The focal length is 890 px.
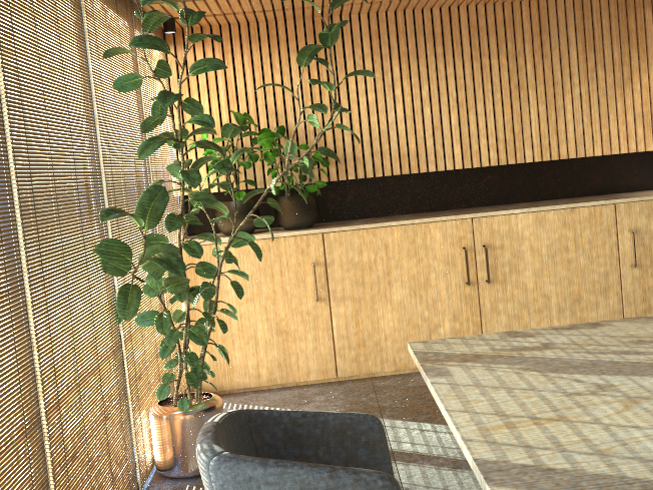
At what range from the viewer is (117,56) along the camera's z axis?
5.73 m

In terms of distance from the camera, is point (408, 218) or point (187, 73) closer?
point (408, 218)

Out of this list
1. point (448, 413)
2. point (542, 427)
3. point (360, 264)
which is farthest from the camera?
point (360, 264)

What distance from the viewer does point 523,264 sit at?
730 cm

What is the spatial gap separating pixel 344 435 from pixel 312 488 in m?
0.62

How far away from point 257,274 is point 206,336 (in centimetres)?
209

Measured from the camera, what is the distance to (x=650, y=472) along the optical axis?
7.11 feet

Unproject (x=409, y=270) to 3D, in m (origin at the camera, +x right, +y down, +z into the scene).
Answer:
(0.68, 0.21, 7.29)

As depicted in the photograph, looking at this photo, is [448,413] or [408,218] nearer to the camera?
[448,413]

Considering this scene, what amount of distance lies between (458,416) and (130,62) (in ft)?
13.5

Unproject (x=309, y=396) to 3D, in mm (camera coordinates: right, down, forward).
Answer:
(-125, 1181, 6998)

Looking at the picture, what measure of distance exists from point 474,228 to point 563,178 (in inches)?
52.4

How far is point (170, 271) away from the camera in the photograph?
4.44 metres

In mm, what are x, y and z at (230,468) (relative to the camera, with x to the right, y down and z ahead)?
(-284, 669, 2705)

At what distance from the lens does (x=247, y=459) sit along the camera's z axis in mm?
2721

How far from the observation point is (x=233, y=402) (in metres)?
7.08

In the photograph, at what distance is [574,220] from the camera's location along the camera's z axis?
287 inches

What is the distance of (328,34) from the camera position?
16.4ft

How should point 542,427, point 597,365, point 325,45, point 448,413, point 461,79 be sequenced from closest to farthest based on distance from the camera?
point 542,427, point 448,413, point 597,365, point 325,45, point 461,79

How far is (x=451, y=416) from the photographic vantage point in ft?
9.31

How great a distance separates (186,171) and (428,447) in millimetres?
2219

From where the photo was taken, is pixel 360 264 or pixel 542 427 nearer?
pixel 542 427

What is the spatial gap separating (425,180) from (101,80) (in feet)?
11.9
